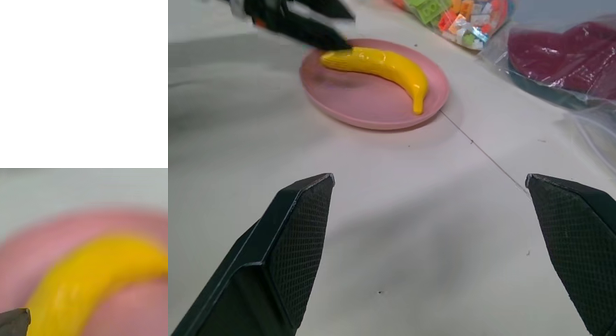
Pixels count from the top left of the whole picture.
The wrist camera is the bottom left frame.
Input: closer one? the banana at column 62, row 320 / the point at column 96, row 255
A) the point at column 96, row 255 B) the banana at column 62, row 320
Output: B)
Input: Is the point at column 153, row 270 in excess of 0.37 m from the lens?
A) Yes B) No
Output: B)
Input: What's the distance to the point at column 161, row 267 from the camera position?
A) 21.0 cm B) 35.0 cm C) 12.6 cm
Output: A)
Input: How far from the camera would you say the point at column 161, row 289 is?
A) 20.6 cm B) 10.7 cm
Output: A)
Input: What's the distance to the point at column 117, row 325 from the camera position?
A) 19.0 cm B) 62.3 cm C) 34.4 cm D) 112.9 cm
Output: A)
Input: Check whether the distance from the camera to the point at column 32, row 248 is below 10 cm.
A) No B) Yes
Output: A)
